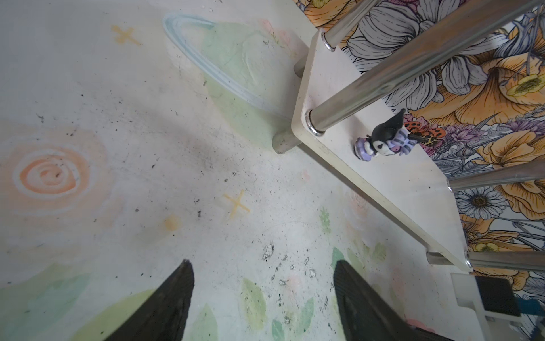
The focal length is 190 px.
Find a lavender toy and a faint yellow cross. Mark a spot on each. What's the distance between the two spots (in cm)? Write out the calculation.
Lavender toy: at (390, 140), depth: about 20.0 cm
Faint yellow cross: at (235, 201), depth: about 20.0 cm
Difference across the image: about 17.3 cm
Depth difference = 20.0 - 20.0 = 0.0 cm
Distance = sqrt(difference across the image^2 + depth difference^2) = sqrt(17.3^2 + 0.0^2) = 17.3 cm
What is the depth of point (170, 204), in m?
0.16
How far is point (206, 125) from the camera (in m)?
0.21
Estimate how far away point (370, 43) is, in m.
0.47
